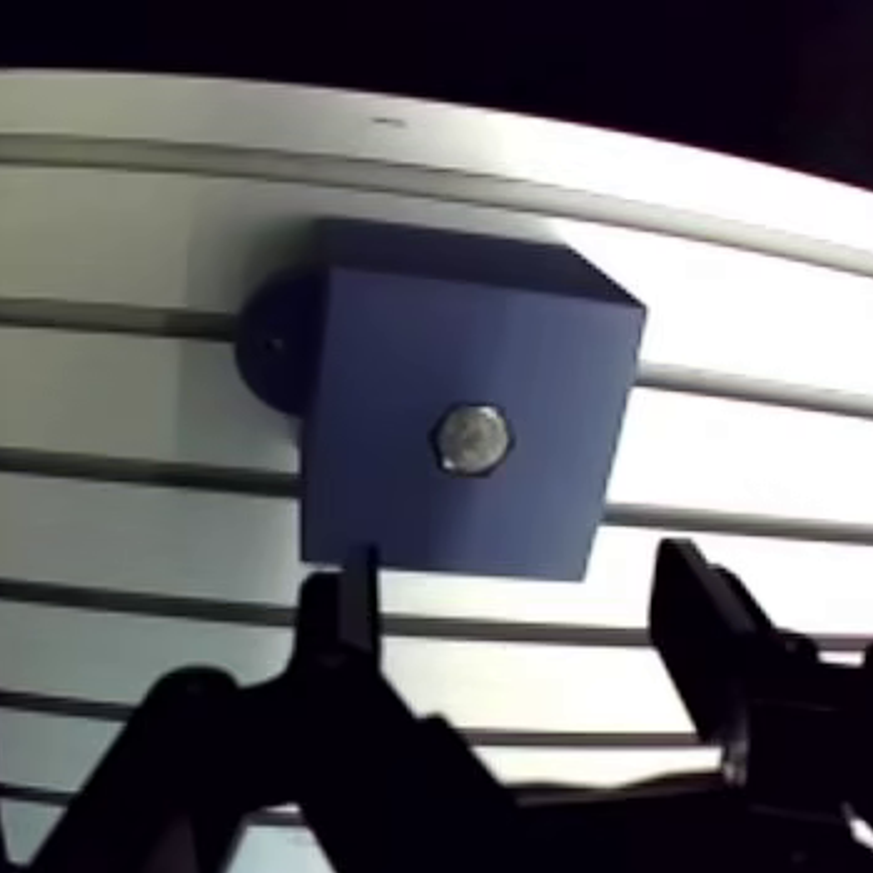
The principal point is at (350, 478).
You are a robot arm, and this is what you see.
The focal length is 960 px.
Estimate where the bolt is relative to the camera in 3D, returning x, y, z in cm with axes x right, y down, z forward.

[2.9, -0.8, 22.5]

